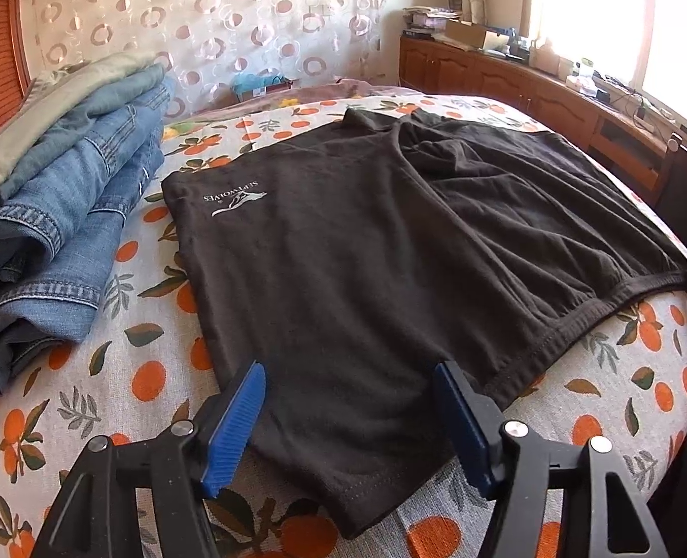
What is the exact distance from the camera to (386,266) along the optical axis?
0.16 metres

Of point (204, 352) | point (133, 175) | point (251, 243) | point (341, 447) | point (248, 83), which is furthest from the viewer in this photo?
point (248, 83)

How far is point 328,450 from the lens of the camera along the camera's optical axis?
10.0 centimetres

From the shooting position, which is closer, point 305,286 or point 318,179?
point 305,286

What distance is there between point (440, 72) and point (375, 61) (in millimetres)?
474

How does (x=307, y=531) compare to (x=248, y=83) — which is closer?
(x=307, y=531)

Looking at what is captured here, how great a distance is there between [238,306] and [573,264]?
0.20 metres

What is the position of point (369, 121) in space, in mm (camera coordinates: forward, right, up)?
(272, 24, 150)

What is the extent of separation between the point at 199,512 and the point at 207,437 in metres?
0.02

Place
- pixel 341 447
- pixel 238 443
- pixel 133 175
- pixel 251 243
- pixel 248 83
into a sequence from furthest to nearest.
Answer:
1. pixel 248 83
2. pixel 133 175
3. pixel 251 243
4. pixel 341 447
5. pixel 238 443

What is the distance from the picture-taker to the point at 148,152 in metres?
0.22

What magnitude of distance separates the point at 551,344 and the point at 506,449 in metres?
0.08

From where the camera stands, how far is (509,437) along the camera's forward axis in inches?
2.53

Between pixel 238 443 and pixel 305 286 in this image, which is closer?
pixel 238 443

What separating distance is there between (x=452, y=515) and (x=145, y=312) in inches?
6.75

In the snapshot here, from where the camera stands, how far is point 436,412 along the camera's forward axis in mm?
106

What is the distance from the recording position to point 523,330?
0.404 ft

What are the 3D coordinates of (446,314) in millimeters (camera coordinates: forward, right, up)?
(137, 47, -16)

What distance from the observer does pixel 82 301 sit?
128 mm

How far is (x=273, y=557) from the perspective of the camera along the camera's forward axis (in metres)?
0.07

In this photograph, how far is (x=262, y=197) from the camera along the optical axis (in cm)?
20.1

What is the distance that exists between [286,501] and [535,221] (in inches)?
8.58

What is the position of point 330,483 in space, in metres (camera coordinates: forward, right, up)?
(0.089, -0.005, -0.068)
